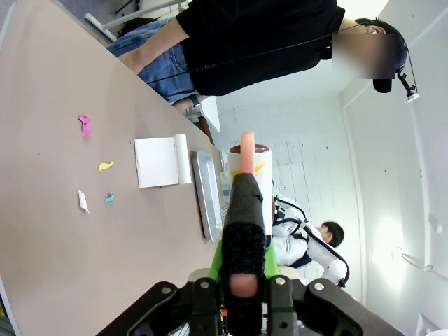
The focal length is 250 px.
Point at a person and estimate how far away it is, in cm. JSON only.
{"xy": [245, 42], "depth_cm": 67.4}
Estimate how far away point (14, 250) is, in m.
0.183
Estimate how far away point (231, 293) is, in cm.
9.8
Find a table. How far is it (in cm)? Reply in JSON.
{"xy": [42, 245], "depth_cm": 22.6}
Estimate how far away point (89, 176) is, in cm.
34.0
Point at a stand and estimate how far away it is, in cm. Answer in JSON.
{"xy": [157, 163], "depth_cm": 51.5}
